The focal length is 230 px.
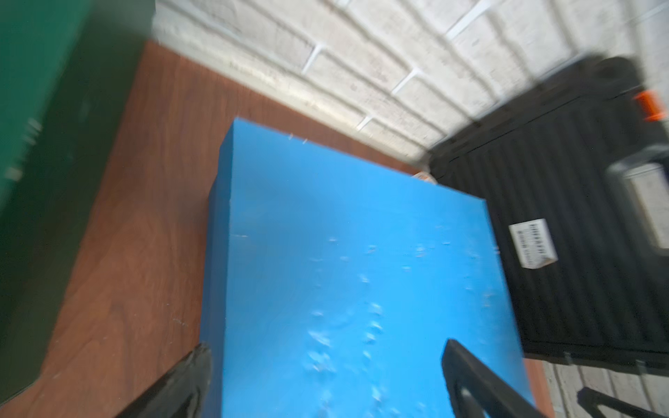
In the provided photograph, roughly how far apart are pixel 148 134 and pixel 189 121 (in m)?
0.040

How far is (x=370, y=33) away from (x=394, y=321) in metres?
0.299

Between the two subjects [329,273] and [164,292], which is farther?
[164,292]

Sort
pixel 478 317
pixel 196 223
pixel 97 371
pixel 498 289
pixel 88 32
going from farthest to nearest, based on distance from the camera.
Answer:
1. pixel 498 289
2. pixel 478 317
3. pixel 196 223
4. pixel 97 371
5. pixel 88 32

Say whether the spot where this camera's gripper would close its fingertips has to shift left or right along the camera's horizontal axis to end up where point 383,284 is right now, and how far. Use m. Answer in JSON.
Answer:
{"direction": "right", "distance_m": 0.044}

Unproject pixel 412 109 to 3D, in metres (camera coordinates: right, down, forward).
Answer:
(0.138, -0.162, 0.392)

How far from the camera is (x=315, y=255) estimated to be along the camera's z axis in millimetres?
166

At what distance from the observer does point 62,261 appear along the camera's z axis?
0.499ft

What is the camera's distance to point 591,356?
1.041ft

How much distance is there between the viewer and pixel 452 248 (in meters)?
0.260

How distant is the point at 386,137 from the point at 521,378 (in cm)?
37.5

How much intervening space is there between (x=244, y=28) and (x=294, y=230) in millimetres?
245

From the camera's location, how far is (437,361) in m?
0.202

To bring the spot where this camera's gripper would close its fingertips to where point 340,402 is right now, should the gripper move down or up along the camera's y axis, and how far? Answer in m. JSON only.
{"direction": "down", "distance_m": 0.060}

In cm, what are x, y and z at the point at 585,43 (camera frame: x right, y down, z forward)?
(31.7, -19.8, 29.1)

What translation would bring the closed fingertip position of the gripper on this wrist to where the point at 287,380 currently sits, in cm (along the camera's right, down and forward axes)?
(-2.4, 3.9, 3.8)

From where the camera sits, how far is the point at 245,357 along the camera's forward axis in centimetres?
12.4

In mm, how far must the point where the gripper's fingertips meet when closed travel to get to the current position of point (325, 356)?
65

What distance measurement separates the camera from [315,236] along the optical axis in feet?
0.560

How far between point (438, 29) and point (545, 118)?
0.670ft

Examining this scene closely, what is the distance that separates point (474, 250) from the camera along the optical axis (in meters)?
0.286

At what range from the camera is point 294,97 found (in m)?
0.350

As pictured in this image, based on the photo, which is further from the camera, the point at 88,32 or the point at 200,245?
the point at 200,245

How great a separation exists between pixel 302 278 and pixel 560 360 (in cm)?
43.7

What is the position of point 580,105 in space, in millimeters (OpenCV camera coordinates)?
(327, -132, 305)

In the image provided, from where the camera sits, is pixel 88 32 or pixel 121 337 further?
pixel 121 337

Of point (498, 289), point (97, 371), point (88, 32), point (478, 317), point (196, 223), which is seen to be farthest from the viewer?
point (498, 289)
